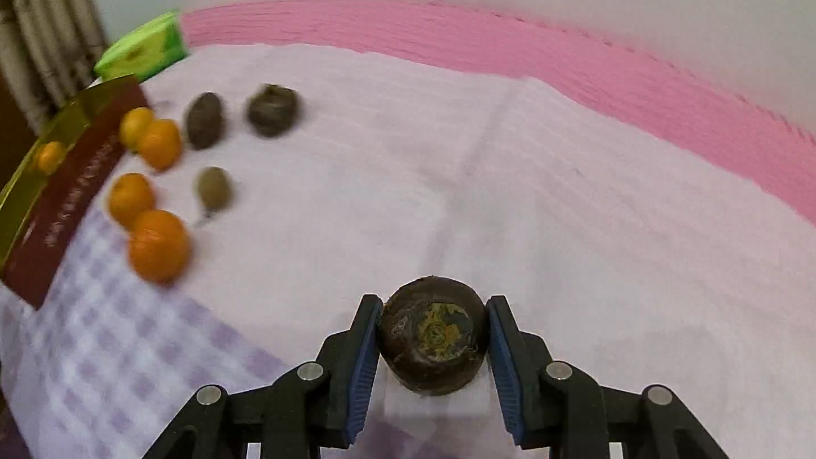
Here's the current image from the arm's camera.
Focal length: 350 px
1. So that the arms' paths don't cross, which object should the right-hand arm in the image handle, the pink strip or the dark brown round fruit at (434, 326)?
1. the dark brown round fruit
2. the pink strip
2.
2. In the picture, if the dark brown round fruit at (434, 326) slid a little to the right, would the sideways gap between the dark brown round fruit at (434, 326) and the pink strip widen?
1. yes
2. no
2.
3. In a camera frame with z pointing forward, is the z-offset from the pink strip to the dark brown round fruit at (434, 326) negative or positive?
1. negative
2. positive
1.
